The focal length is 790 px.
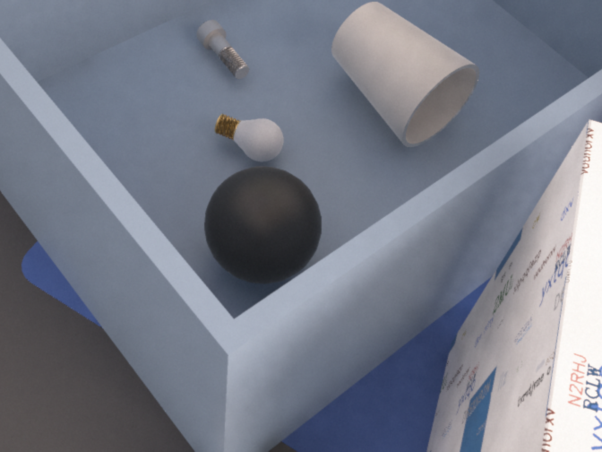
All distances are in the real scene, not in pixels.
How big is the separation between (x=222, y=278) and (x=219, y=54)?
171 mm

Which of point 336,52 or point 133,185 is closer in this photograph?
point 133,185

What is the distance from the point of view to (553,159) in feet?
1.231

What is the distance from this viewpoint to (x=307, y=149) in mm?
527

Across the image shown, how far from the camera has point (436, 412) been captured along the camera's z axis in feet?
1.429

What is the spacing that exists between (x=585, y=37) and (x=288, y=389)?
369 millimetres

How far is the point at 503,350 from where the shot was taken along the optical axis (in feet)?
1.032

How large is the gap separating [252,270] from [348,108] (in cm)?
17.0

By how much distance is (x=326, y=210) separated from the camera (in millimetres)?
502

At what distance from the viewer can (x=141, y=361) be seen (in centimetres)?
40.6

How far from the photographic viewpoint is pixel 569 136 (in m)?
0.364

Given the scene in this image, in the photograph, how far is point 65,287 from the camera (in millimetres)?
460

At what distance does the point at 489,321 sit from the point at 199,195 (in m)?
0.212

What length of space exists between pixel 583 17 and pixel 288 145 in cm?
23.4

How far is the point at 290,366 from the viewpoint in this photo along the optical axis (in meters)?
0.328

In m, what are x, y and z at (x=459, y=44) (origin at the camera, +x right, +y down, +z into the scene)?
(0.119, -0.136, 0.595)

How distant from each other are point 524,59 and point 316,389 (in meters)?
0.329

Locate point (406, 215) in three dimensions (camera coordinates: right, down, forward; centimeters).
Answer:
(4.0, -0.4, 30.2)

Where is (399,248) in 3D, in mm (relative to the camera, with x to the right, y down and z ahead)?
(39, 9, 311)
